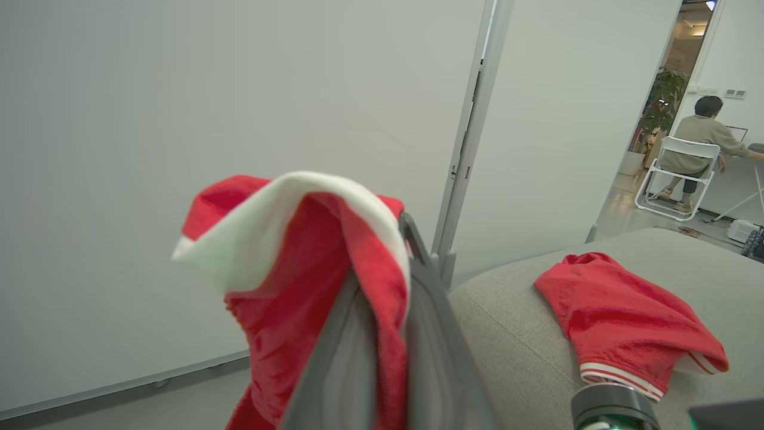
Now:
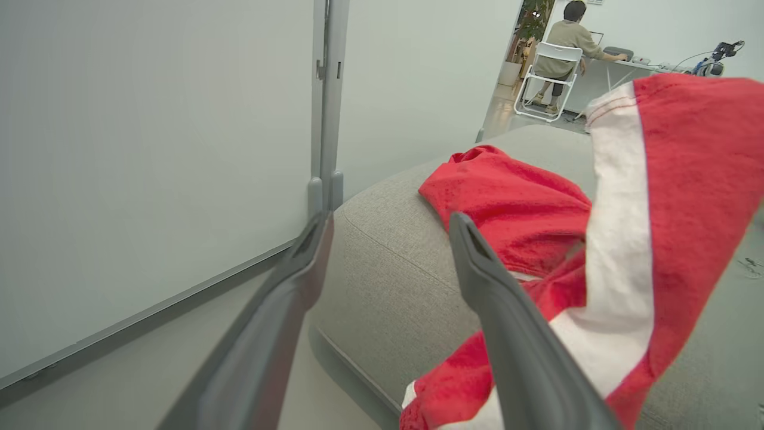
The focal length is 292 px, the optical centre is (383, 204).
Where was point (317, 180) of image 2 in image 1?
[435, 256]
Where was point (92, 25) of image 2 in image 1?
[329, 146]
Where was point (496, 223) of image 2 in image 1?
[607, 325]
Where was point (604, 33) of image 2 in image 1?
[748, 128]
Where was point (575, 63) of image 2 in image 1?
[712, 160]
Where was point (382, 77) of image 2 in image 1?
[501, 177]
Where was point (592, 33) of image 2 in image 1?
[732, 129]
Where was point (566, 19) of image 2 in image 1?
[698, 114]
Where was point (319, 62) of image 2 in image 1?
[454, 167]
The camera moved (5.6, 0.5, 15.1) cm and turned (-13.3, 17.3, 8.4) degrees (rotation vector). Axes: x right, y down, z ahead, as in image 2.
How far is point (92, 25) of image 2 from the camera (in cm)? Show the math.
Match in image 1: (329, 146)
Lens distortion: too large to triangulate
Depth ≈ 32.0 cm
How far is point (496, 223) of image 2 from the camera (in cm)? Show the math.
Match in image 1: (607, 325)
Lens distortion: small
With the camera's turn undone = (607, 325) rotated by (13.3, -17.3, -8.4) degrees = (491, 218)
Parallax in x = 491 - 496 = -5 px, too small to triangulate
Depth ≈ 34.0 cm
